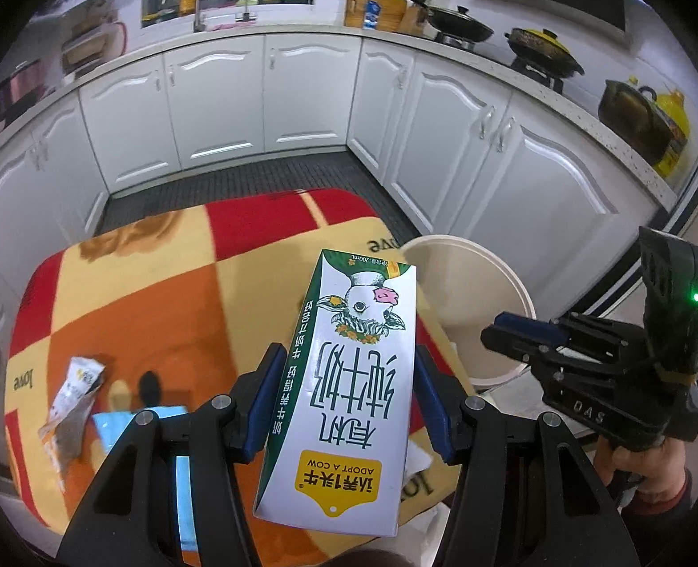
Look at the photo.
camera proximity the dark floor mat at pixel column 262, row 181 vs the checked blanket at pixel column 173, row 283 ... the checked blanket
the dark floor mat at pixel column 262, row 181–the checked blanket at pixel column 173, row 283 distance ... 44.3 in
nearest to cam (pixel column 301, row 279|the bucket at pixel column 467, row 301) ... pixel column 301, row 279
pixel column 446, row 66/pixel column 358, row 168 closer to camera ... pixel column 446, row 66
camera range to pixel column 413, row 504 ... 6.3 in
